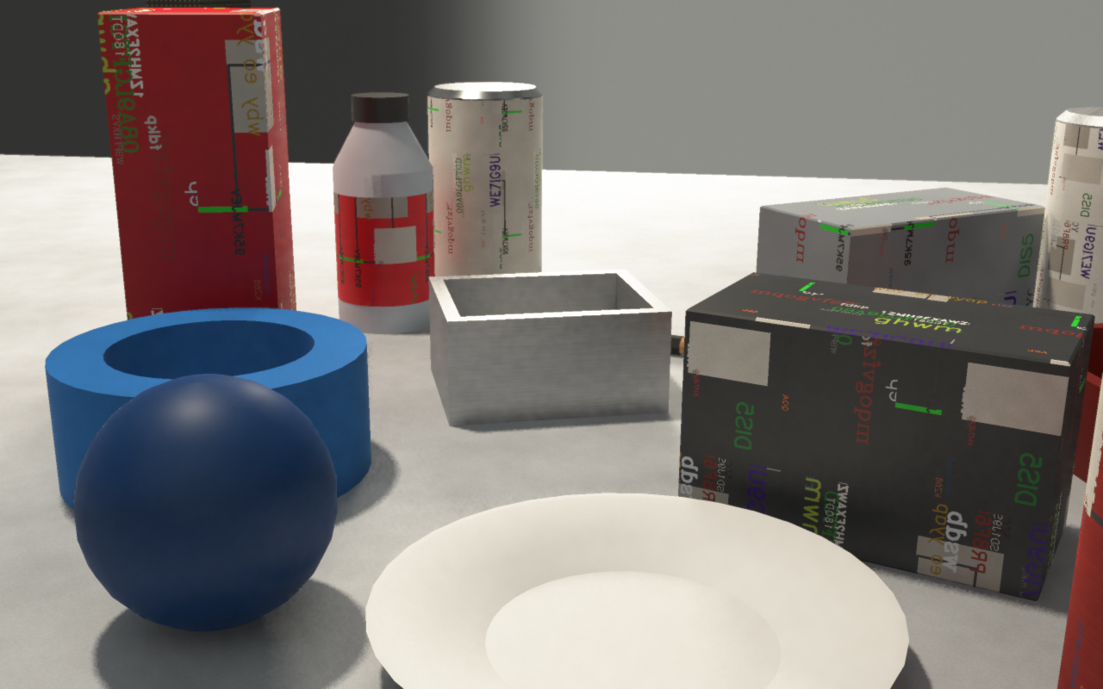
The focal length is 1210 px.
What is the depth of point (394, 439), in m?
0.493
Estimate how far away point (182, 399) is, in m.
0.325
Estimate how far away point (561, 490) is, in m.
0.445
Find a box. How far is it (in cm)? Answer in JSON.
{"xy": [199, 158], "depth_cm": 50.6}
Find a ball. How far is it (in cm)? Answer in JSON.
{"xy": [205, 502], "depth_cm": 31.1}
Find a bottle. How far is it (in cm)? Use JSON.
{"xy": [383, 219], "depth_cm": 62.3}
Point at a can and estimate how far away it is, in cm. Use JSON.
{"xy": [486, 177], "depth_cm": 67.6}
